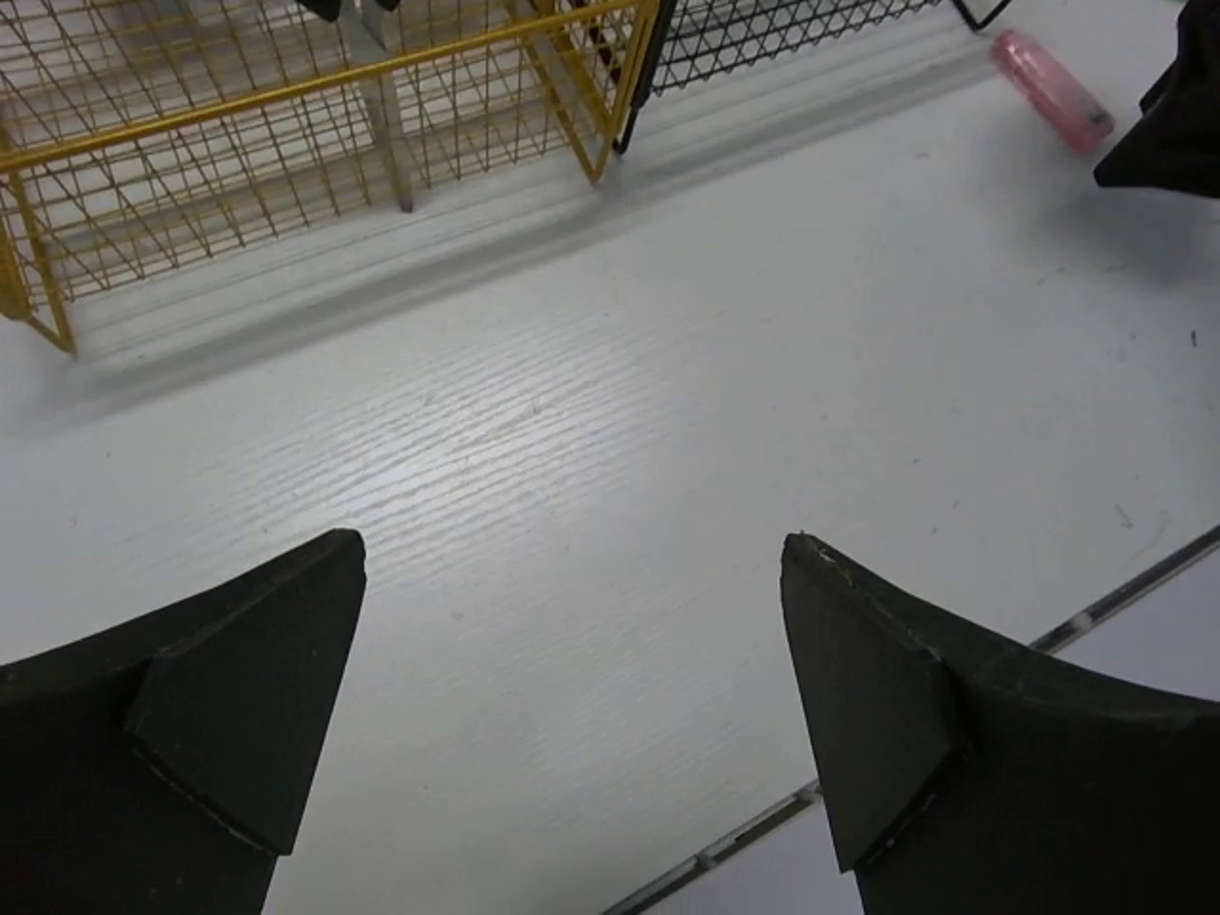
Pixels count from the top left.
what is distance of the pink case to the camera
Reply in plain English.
About 0.427 m from the camera.
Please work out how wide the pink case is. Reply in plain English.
Something like 0.027 m.
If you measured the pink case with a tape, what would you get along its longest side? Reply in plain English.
About 0.084 m.
